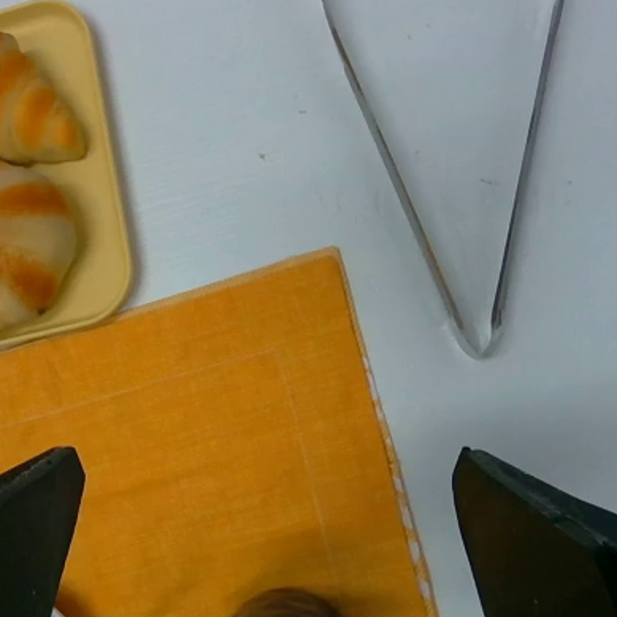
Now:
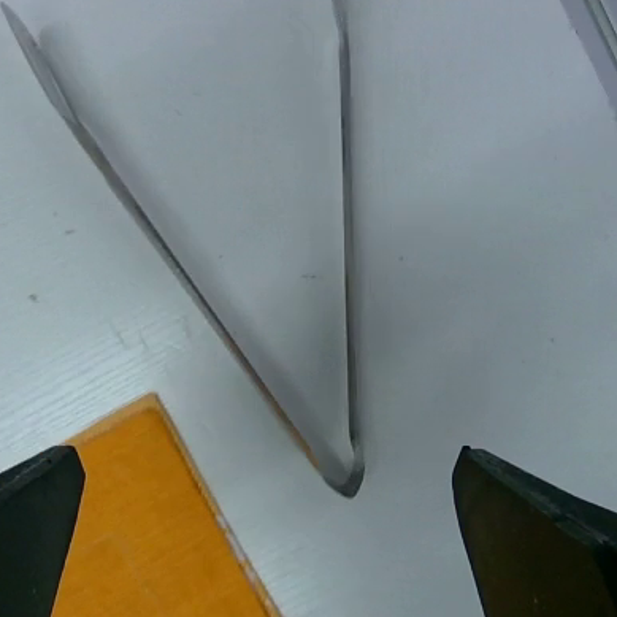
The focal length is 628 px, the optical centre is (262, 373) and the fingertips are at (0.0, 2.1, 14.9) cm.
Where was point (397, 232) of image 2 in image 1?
[569, 160]
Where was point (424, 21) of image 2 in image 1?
out of view
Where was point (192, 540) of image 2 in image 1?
[338, 369]
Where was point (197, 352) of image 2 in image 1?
[381, 222]
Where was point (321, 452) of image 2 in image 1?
[467, 323]
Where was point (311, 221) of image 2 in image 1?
[498, 138]
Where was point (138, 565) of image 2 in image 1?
[290, 379]
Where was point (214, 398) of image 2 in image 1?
[386, 262]
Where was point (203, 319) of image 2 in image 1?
[398, 202]
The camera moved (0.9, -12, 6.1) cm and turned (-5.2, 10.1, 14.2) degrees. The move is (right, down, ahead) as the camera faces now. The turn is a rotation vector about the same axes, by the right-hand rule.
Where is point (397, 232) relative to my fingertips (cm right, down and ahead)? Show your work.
Match in image 1: (569, 160)
Lens distortion: small
Corrected for the turn = (569, 160) rotated by (5.2, -10.1, -14.2) degrees = (386, 55)
Parallax in y = 55 - 232 = -177 px
Pixels from centre = 55 - 373 = -318 px
Depth = (focal length * move down - pixels from centre * move ahead) / parallax = (628 * (-12) - (-318) * 6.1) / (-177) = (-7536 - (-1939.8)) / (-177) = -5596.2 / (-177) = 31.6 cm
Right of the camera = (x - centre x) * depth / focal length = (397 - 262) * 31.6 / 628 = 6.8 cm
Down from the camera = (y - centre y) * depth / focal length = (232 - 373) * 31.6 / 628 = -7.1 cm
From the fingertips = (right, down, depth) - fingertips = (6.8, -7.1, 31.6) - (0.0, 2.1, 14.9) = (6.8, -9.2, 16.7) cm
If I closed now, would that point be between the fingertips? no
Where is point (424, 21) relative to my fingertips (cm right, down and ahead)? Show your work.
Match in image 1: out of view, so can't triangulate
Estimated depth ≈ 31.0 cm
Right of the camera ≈ 8.1 cm
Down from the camera ≈ -17.6 cm
From the fingertips = (right, down, depth) - fingertips = (8.1, -17.6, 31.0) - (0.0, 2.1, 14.9) = (8.1, -19.7, 16.1) cm
If I closed now, would that point be between the fingertips? no
